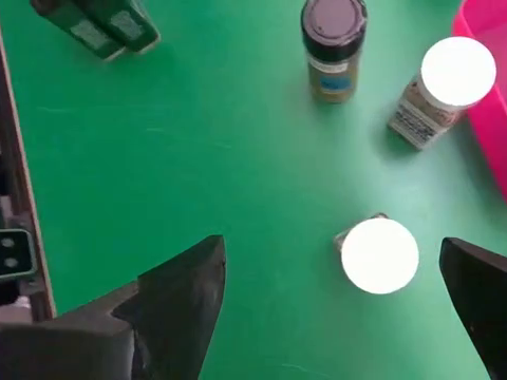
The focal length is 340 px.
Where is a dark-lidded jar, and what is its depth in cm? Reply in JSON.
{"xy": [333, 17], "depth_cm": 22.4}
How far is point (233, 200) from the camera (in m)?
0.328
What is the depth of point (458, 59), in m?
0.214
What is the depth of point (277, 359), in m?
0.309
